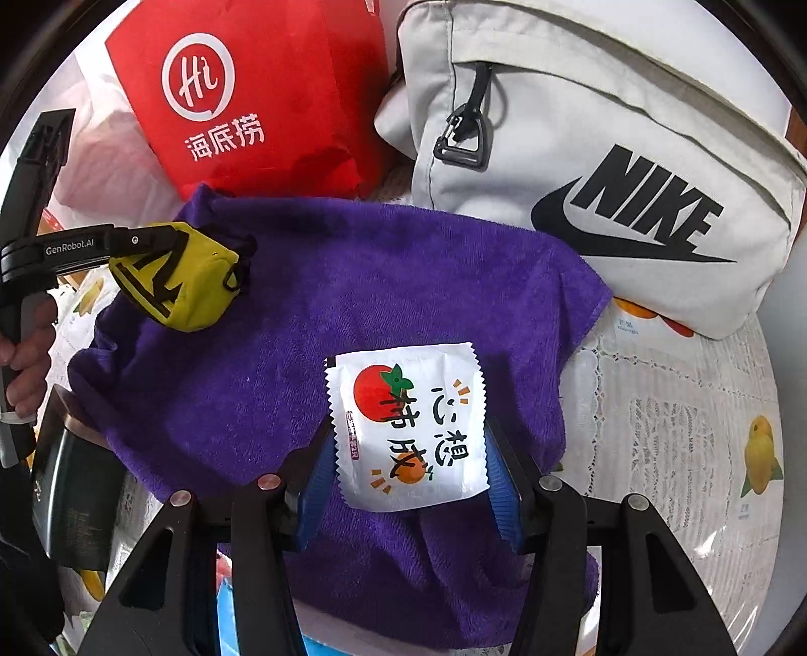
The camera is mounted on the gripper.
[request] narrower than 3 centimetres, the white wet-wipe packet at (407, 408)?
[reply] no
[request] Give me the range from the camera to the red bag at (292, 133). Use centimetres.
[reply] 18 centimetres
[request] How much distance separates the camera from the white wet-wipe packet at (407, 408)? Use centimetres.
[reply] 11 centimetres
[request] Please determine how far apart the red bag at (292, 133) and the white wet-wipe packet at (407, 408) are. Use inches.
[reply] 8 inches
